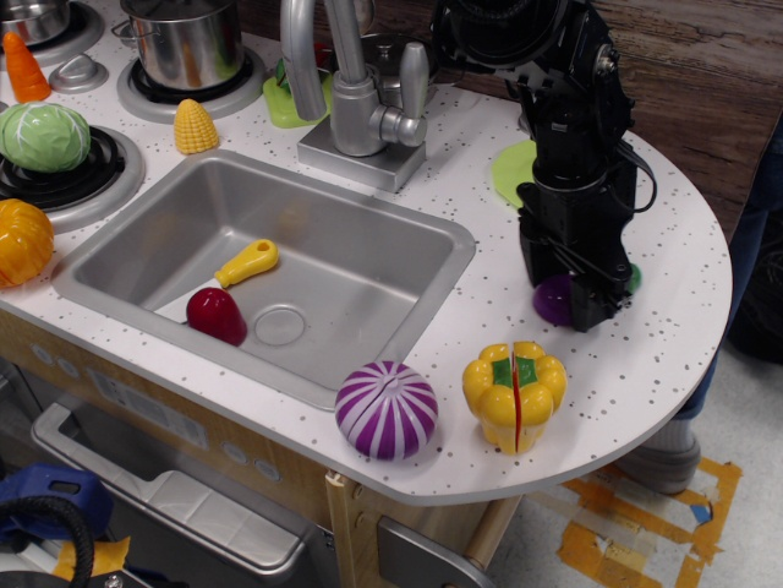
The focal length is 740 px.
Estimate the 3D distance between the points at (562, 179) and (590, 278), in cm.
6.3
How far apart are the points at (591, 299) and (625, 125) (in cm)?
9.9
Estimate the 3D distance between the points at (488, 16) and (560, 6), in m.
0.04
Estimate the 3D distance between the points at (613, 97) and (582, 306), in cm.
12.6
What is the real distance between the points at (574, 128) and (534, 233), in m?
0.10
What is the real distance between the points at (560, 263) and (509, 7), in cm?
25.0
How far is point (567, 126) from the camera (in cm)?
37.3
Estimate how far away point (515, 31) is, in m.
0.28
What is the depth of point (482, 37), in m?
0.29
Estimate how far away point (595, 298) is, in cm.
43.0
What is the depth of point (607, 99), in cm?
35.6
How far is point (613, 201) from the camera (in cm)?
41.8
